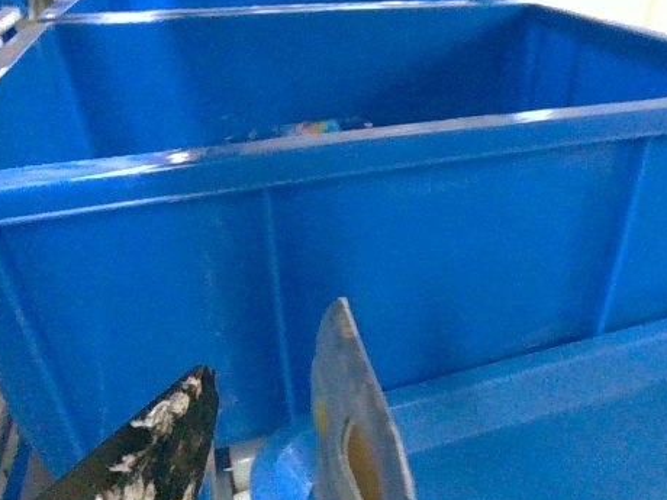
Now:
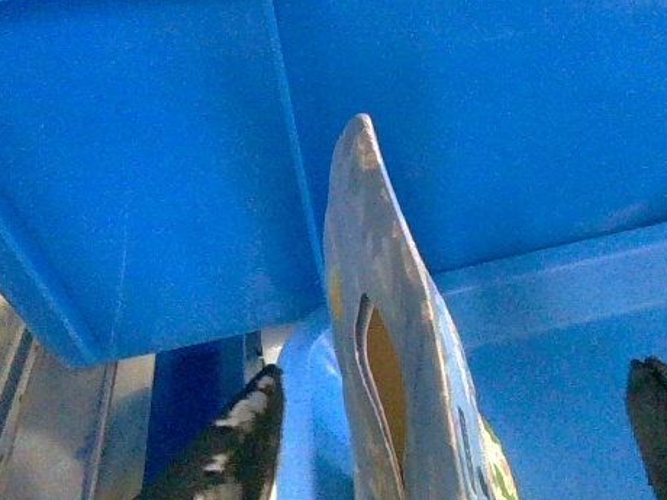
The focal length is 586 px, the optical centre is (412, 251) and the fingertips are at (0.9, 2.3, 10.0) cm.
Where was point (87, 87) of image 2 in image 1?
[125, 267]
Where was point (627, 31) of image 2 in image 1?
[516, 219]
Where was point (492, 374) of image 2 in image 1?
[428, 474]
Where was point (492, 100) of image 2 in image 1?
[424, 268]
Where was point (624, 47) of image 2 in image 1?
[516, 229]
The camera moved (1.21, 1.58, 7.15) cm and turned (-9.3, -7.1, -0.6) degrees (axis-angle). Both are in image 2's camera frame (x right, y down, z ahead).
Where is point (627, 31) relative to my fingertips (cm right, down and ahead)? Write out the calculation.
Match in image 1: (516, 219)
Lens distortion: small
With the camera's turn undone = (516, 219) rotated by (9.3, 7.1, 0.6) degrees = (597, 121)
Parallax in y = 121 - 31 = 90 px
Pixels from centre = 121 - 251 = -130 px
Depth = (focal length × move down - pixels from centre × move ahead) / parallax = (586 × 1.58 - (-130) × 7.15) / 90 = (925.88 - (-929.5)) / 90 = 1855.38 / 90 = 20.6 cm
Right of the camera = (x - centre x) × depth / focal length = (627 - 412) × 20.6 / 586 = 7.6 cm
Down from the camera = (y - centre y) × depth / focal length = (31 - 251) × 20.6 / 586 = -7.7 cm
From the fingertips = (right, down, depth) - fingertips = (7.6, -7.7, 20.6) - (0.9, 2.3, 10.0) = (6.7, -10.0, 10.6) cm
Would the fingertips close on that exact spot? no
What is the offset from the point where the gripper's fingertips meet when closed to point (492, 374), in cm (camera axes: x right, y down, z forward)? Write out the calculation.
Match in image 1: (428, 474)
Lens distortion: small
With the camera's turn undone = (428, 474) rotated by (9.3, 7.1, 0.6) degrees = (497, 373)
Parallax in x = 497 - 492 = 5 px, too small to triangulate
Estimated depth ≈ 25.1 cm
Right of the camera = (x - centre x) × depth / focal length = (492 - 412) × 25.1 / 586 = 3.4 cm
Down from the camera = (y - centre y) × depth / focal length = (374 - 251) × 25.1 / 586 = 5.3 cm
From the fingertips = (right, down, depth) - fingertips = (3.4, 5.3, 25.1) - (0.9, 2.3, 10.0) = (2.5, 3.0, 15.1) cm
Would the fingertips close on that exact spot? no
